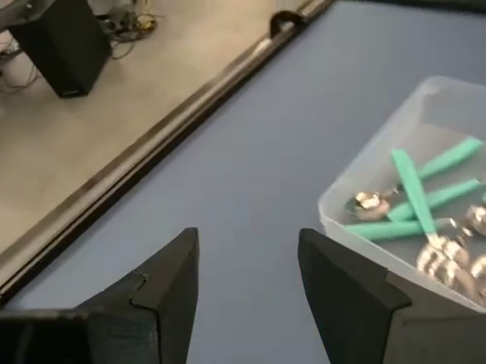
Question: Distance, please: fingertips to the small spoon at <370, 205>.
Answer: 31 cm.

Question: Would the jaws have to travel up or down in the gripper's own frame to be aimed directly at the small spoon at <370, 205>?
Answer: Down.

